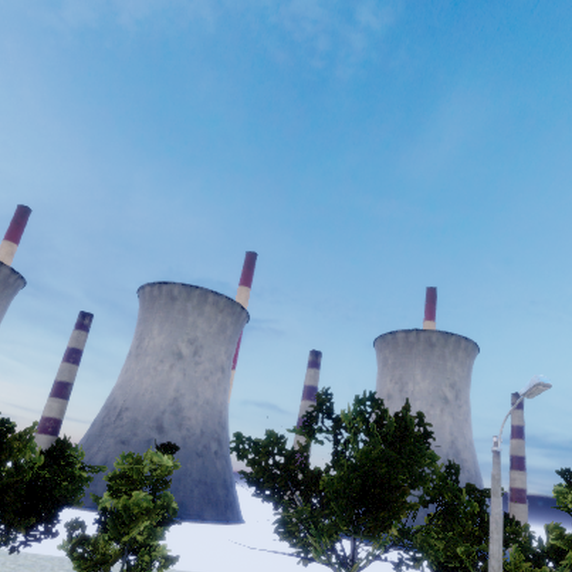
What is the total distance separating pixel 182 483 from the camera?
76837mm

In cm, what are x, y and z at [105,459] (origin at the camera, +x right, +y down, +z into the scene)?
(-3047, 3093, 7791)

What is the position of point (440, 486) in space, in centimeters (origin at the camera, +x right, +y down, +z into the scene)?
(593, 782, 1590)

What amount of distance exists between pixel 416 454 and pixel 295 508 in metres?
5.04

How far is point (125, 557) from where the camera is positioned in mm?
16364

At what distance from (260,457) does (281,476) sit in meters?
1.36

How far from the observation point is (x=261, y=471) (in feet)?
55.3

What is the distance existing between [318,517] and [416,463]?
436 cm

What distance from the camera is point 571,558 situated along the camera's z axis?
574 inches

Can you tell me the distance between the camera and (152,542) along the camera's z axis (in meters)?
17.6

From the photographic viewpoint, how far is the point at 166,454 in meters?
18.5

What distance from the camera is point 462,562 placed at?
53.5ft

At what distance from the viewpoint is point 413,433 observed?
1705cm

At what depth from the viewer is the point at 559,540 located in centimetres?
1466

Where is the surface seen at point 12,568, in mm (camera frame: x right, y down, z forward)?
(-17066, 18173, 28203)

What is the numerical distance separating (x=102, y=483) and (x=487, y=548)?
7348 centimetres
